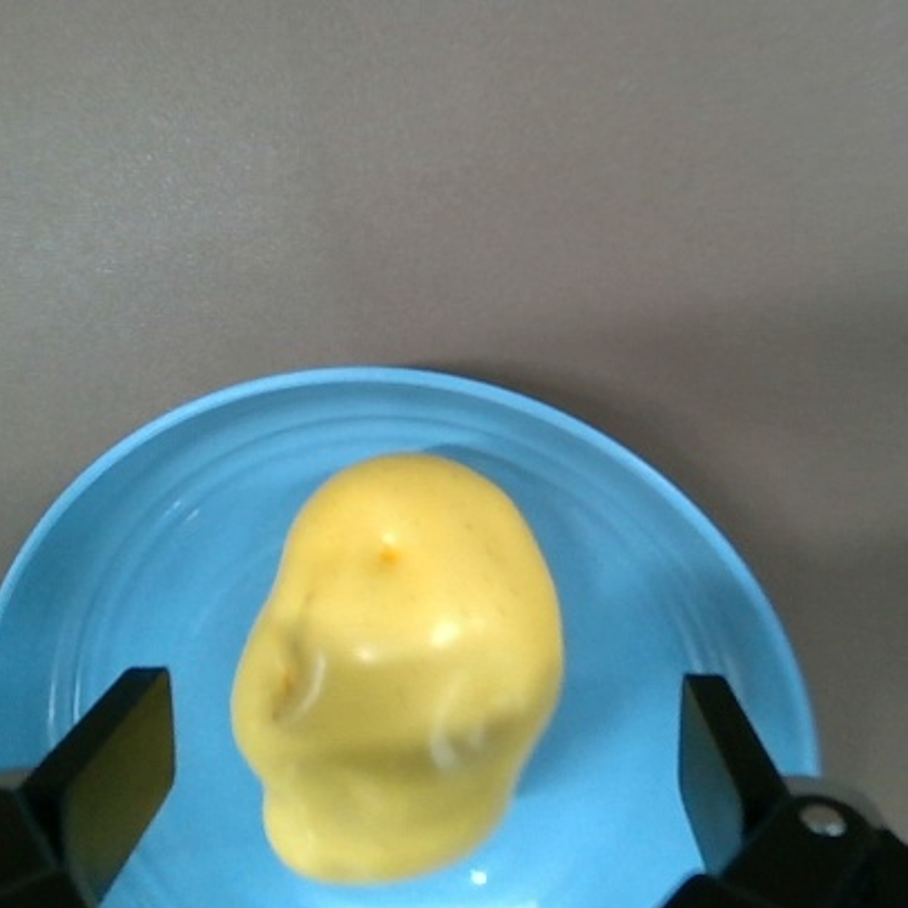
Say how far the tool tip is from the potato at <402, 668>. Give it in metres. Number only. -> 0.008
